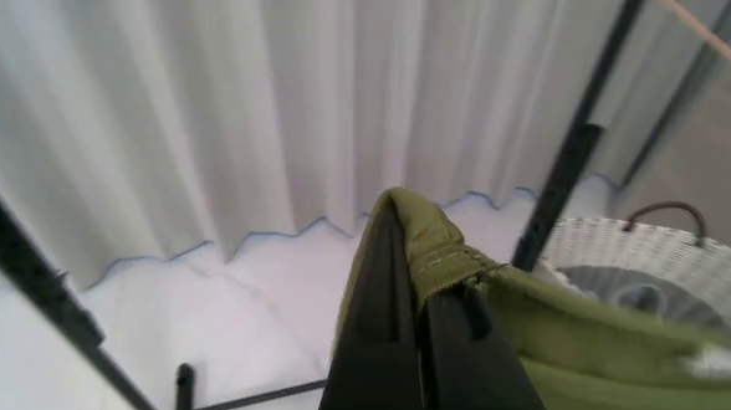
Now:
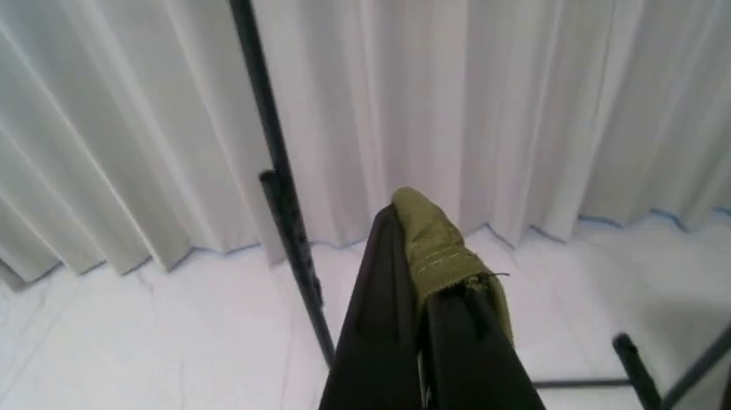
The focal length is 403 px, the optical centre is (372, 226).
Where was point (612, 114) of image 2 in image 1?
[420, 107]
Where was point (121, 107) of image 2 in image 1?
out of view
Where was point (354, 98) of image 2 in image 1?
[152, 95]
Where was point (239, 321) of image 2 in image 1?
[37, 364]
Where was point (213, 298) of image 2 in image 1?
out of view
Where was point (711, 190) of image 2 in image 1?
[510, 172]
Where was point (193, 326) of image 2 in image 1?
out of view
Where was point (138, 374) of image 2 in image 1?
out of view
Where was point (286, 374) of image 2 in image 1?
out of view
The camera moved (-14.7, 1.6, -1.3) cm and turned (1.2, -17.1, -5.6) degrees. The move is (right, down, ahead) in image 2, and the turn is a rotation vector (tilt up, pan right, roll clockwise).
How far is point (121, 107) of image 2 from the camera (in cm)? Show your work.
Match in image 1: out of view, so can't triangulate
Estimated depth ≈ 111.0 cm
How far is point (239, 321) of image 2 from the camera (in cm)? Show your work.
Match in image 1: (37, 364)
Lens distortion: too large to triangulate
Estimated depth ≈ 124.3 cm
